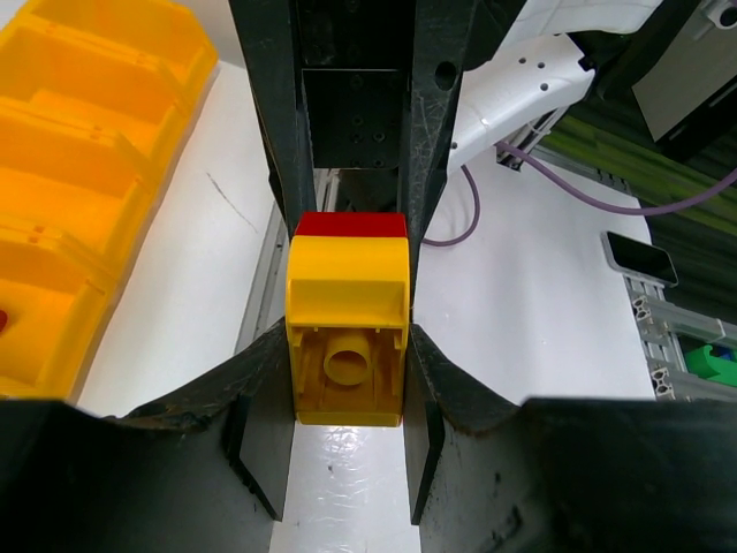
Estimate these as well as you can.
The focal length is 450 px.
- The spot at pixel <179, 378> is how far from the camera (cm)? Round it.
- The depth is 42cm.
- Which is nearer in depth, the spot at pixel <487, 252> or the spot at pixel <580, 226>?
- The spot at pixel <487, 252> is nearer.
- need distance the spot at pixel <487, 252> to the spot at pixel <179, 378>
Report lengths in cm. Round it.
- Somewhere around 44cm.
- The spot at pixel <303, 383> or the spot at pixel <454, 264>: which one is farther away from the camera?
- The spot at pixel <454, 264> is further away.
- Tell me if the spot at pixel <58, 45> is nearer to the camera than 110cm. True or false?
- true
